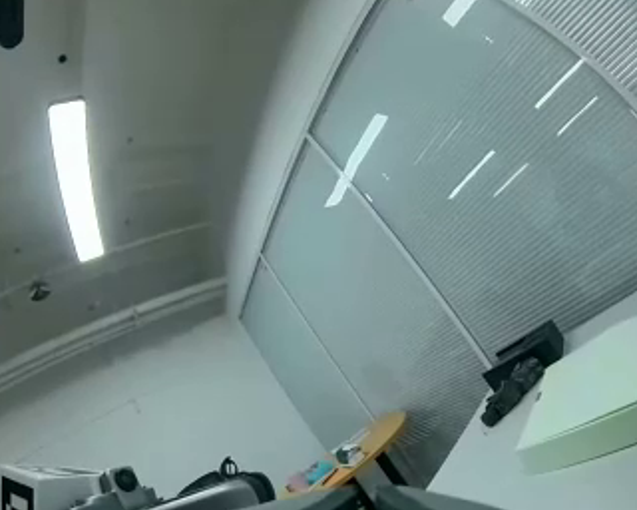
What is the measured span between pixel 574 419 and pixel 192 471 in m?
2.916

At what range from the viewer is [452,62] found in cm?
106.2

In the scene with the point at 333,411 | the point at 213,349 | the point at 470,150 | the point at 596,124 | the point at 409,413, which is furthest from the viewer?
the point at 213,349

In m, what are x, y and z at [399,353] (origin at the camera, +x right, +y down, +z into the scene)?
(0.438, 0.534, 1.545)

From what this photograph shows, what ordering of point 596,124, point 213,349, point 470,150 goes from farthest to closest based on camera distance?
point 213,349
point 470,150
point 596,124

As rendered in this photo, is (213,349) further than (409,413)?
Yes

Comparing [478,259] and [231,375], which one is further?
[231,375]

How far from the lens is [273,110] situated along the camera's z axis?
6.341 ft

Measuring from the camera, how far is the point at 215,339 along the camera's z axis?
9.800 feet

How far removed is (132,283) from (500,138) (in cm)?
344.3

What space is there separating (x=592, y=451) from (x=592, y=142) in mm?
964

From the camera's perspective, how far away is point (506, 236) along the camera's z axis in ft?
3.357

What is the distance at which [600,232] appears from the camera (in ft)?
2.485

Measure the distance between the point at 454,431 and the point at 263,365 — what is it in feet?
6.681

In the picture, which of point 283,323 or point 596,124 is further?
point 283,323

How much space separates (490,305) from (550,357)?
0.481 metres

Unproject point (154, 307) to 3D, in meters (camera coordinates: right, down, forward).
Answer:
(-1.529, 0.424, 2.675)

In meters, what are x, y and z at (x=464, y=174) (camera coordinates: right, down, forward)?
(0.559, -0.340, 1.119)

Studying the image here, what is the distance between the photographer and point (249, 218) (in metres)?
2.437

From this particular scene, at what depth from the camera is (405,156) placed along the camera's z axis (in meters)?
1.313

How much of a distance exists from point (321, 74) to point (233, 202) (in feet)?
4.345

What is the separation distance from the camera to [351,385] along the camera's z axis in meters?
1.931

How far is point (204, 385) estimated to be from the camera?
2.672 metres
